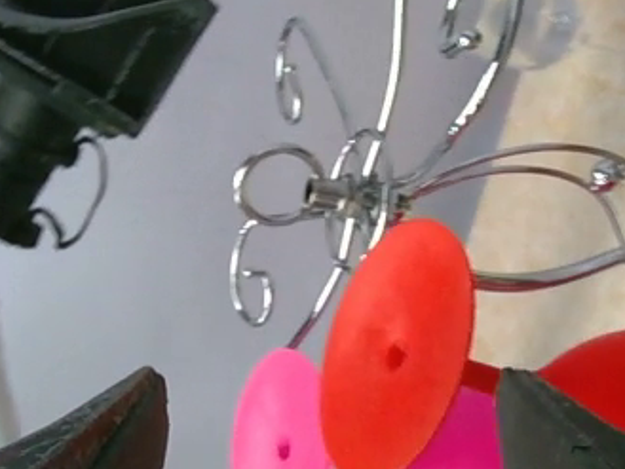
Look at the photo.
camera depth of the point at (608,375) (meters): 0.22
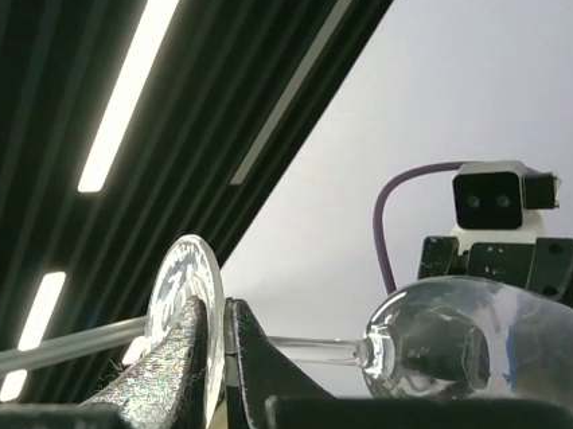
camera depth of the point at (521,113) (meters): 0.66
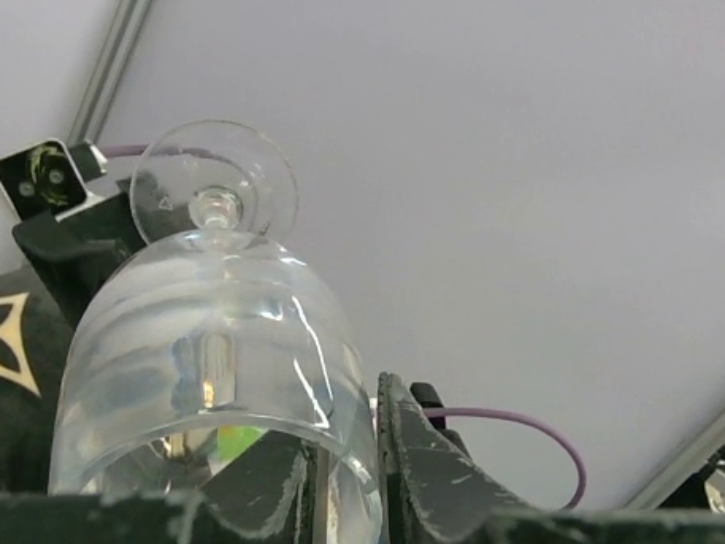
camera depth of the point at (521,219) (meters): 0.86
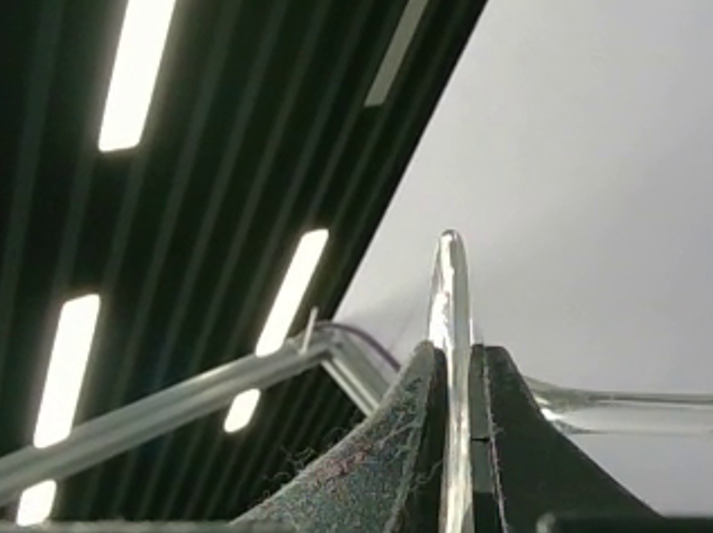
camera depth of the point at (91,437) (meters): 0.89
